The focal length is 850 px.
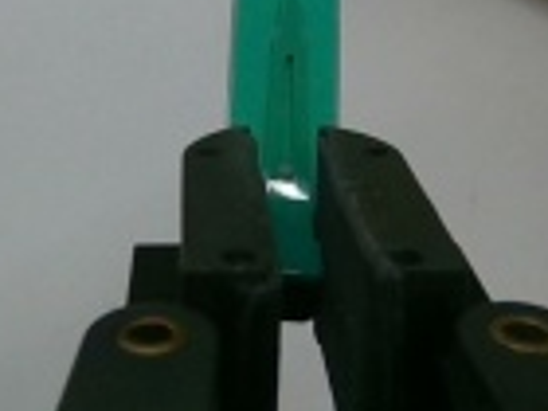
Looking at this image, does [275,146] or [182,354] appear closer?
[182,354]

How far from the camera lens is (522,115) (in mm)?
318

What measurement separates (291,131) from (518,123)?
19.6cm

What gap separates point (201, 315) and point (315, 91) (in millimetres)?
68

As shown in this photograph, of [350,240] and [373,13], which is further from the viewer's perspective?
[373,13]

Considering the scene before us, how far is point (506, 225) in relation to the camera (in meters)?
0.283

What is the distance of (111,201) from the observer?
0.289 metres

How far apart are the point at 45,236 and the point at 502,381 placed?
230mm

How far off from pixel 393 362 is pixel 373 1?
0.304 meters

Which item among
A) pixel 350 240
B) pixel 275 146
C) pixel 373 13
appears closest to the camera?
pixel 350 240

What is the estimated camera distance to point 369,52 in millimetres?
343

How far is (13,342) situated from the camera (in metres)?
0.252

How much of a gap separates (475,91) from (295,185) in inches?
8.35

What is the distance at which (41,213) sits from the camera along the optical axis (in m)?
0.285

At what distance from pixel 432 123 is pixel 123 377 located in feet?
0.854

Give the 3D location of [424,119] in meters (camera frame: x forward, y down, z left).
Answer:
(0.317, -0.032, -0.055)

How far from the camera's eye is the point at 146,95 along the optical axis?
32.6 centimetres

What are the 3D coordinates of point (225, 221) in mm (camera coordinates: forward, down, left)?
(91, 2, 5)

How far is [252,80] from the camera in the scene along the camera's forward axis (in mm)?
144

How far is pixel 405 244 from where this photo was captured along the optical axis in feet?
0.279

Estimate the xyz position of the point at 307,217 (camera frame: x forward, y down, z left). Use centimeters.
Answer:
(12.1, 0.1, -0.4)

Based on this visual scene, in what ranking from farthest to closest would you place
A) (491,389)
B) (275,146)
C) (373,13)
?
1. (373,13)
2. (275,146)
3. (491,389)

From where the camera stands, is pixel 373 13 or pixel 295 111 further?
pixel 373 13
